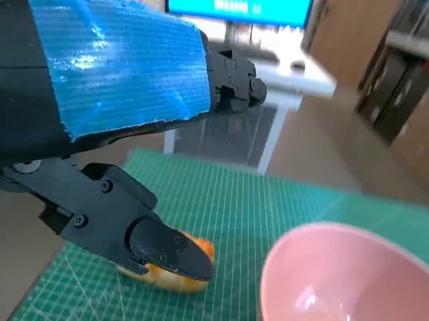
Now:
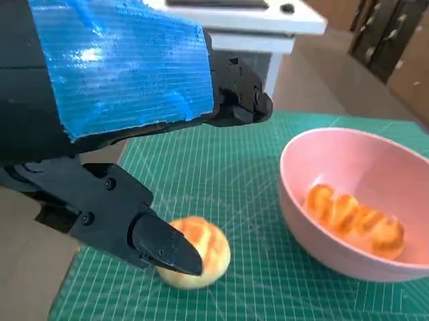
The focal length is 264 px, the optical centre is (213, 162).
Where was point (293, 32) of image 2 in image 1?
[301, 88]
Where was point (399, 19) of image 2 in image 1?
[407, 83]
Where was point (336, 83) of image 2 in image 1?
[341, 139]
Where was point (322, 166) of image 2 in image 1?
[320, 268]
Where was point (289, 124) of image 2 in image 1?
[287, 197]
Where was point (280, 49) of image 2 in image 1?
[286, 103]
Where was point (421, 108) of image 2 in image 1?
[426, 175]
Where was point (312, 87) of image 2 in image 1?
[316, 140]
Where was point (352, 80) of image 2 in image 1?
[357, 138]
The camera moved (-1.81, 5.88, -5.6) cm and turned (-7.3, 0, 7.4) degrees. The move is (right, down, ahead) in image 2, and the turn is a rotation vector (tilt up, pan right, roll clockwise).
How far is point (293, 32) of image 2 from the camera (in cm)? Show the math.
Same point in image 1: (301, 88)
Lens distortion: small
Without the rotation = (301, 88) rotated by (7.3, 0, -7.4) degrees = (292, 39)
Parallax in y = 39 − 32 = 7 px, too small to triangulate
Depth by eye ≈ 100.6 cm
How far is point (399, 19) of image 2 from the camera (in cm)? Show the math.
Same point in image 1: (407, 83)
Lens distortion: small
Without the rotation = (407, 83) rotated by (7.3, 0, -7.4) degrees = (403, 18)
Parallax in x = 403 − 399 = 4 px, too small to triangulate
Depth by eye ≈ 211.6 cm
